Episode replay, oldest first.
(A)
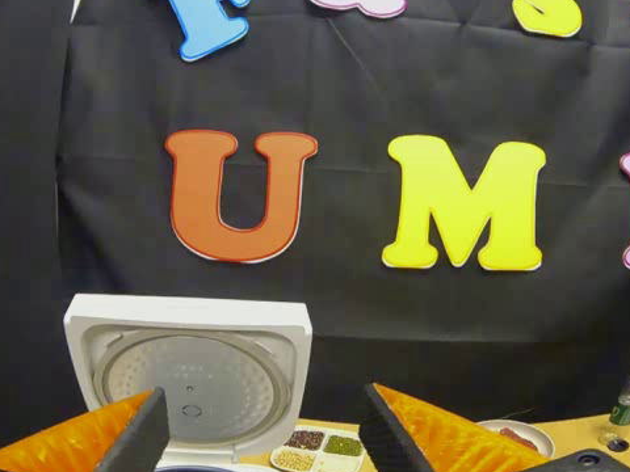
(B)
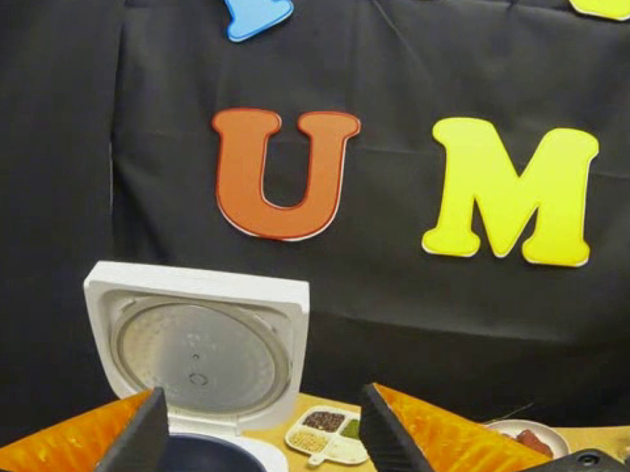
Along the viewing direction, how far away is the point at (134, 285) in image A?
80.3 centimetres
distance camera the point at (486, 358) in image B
76.5 centimetres
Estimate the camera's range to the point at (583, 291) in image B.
70.1 centimetres
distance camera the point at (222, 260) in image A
81.2 centimetres
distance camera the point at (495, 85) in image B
70.1 centimetres
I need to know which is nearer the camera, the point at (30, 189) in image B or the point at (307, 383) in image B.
the point at (30, 189) in image B
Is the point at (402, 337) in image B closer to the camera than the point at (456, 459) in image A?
no
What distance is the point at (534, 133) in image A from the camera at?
75.4 centimetres
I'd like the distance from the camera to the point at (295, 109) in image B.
80.3 centimetres
